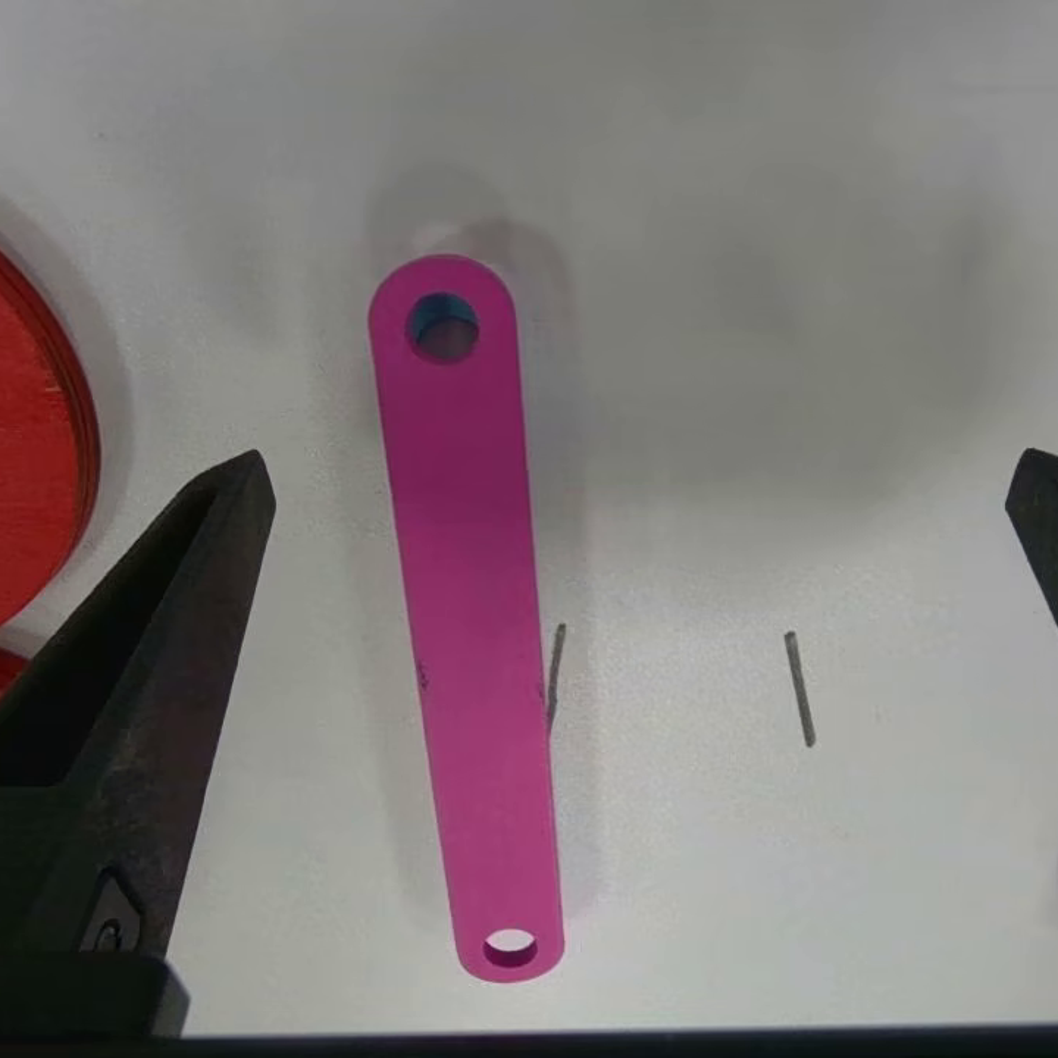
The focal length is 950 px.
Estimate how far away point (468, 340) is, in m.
0.135
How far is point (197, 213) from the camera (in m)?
0.128
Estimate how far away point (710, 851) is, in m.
0.180
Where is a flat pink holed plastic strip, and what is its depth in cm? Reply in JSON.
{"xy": [470, 616], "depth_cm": 14.5}
